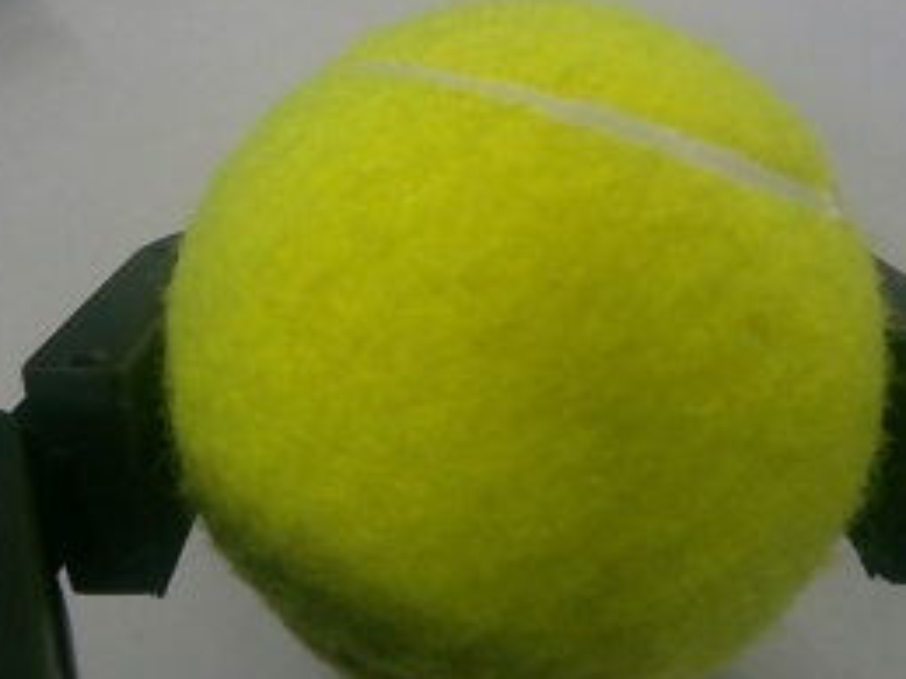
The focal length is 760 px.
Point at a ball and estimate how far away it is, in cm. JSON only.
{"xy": [519, 344], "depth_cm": 5.5}
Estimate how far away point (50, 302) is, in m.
0.202
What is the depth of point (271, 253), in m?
0.061
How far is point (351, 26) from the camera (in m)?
0.225
